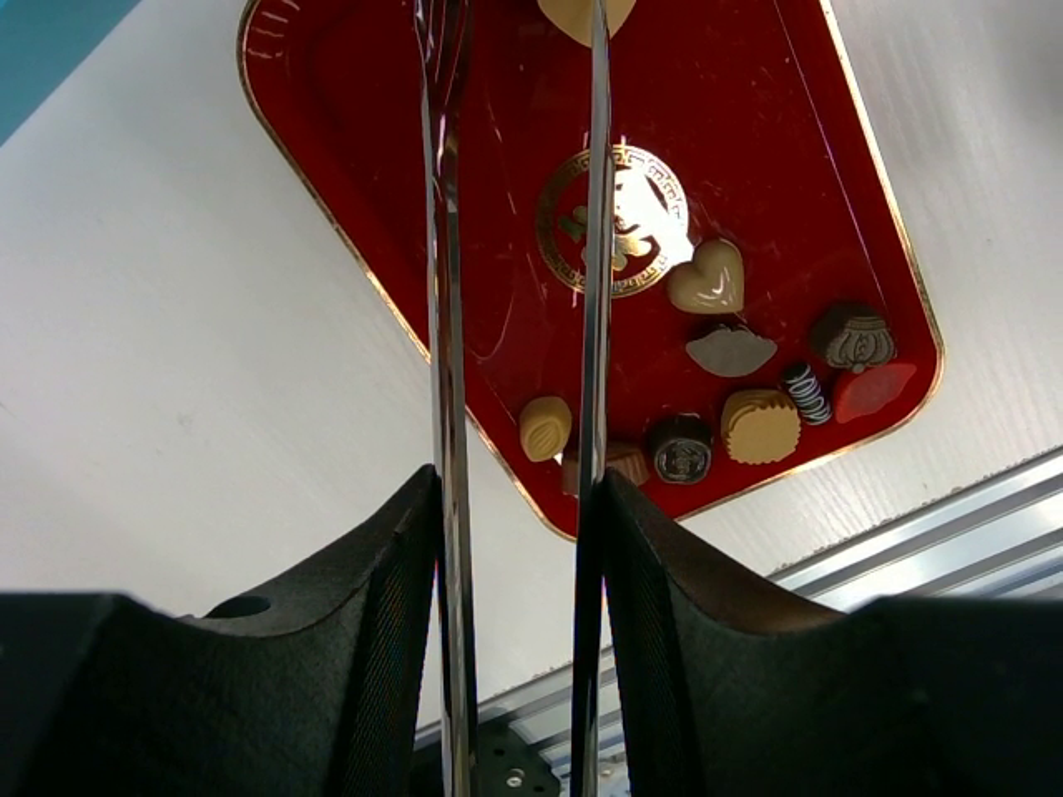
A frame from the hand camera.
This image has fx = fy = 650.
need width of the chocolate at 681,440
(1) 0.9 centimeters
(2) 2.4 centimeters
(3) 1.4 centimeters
2
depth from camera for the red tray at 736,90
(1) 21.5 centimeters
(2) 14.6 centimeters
1
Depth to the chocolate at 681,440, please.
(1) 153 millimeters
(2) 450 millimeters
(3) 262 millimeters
3
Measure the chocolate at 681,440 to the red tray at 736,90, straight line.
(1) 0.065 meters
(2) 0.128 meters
2
